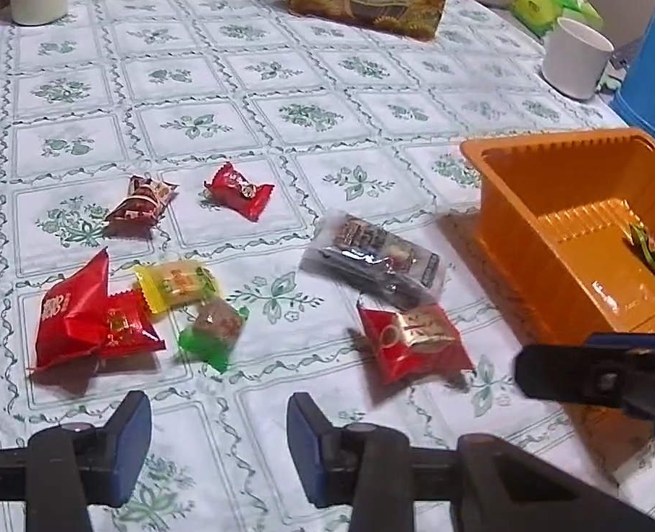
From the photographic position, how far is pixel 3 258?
27.7 centimetres

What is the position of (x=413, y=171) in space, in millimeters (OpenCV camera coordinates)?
(69, -74, 419)

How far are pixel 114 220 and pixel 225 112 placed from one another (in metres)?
0.156

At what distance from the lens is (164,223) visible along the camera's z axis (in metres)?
0.325

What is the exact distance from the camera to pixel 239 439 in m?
0.242

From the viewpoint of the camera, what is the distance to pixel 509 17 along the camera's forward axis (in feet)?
2.690

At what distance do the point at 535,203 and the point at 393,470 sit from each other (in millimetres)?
366

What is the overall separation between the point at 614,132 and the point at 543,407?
0.912 feet

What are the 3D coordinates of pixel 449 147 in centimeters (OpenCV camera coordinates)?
(10.9, -10.2, 45.8)

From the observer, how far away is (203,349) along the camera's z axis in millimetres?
262

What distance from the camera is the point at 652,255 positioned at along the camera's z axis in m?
0.412

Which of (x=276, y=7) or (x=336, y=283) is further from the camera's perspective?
(x=276, y=7)

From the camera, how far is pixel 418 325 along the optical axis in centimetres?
28.1

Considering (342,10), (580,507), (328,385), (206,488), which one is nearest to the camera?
(580,507)

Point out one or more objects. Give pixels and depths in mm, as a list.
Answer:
- green candy [210, 330]: 258 mm
- grey pack [372, 258]: 315 mm
- orange tray [525, 219]: 304 mm
- large red pack [82, 313]: 237 mm
- white mug [576, 56]: 584 mm
- yellow candy [176, 282]: 280 mm

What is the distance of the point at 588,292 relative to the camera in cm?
27.5

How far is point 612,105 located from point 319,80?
16.91 inches

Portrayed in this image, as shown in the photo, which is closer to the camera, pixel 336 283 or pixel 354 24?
pixel 336 283
